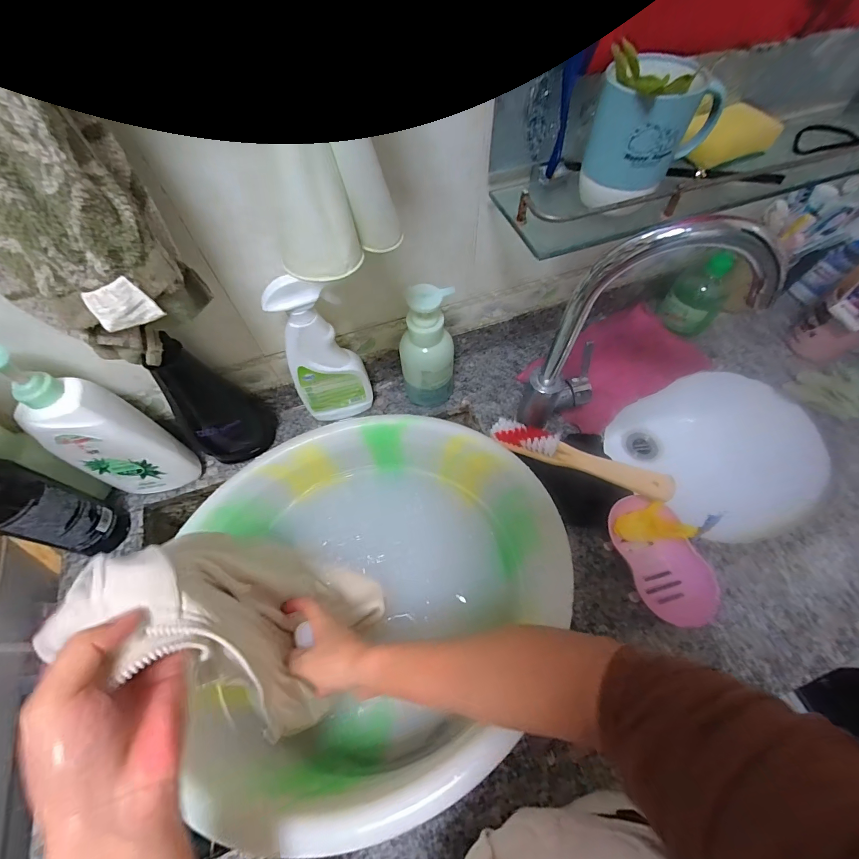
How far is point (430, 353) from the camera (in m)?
0.51
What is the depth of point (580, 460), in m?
0.51
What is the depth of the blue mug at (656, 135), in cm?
35.2
